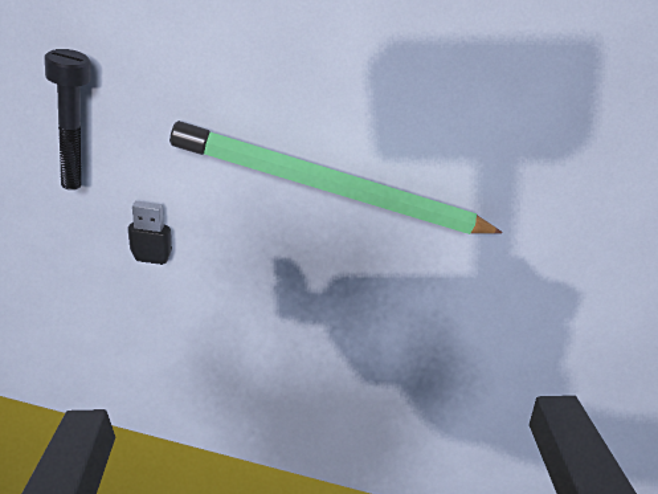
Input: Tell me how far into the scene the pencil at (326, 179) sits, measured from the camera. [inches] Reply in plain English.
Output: Seen from the camera, the pencil at (326, 179) lies at a depth of 8.7 inches.
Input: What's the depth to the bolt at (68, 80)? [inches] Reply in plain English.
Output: From the lens, the bolt at (68, 80) is about 7.8 inches away.
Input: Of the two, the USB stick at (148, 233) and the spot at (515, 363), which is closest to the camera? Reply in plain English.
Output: Of the USB stick at (148, 233) and the spot at (515, 363), the camera is closer to the USB stick at (148, 233).
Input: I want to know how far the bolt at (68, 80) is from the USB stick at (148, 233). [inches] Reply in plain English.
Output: The vector from the bolt at (68, 80) to the USB stick at (148, 233) has a length of 2.9 inches.
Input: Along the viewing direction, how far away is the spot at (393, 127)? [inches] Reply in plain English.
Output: The spot at (393, 127) lies at roughly 8.5 inches from the camera.
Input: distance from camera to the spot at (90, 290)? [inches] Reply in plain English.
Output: The depth of the spot at (90, 290) is 11.0 inches.
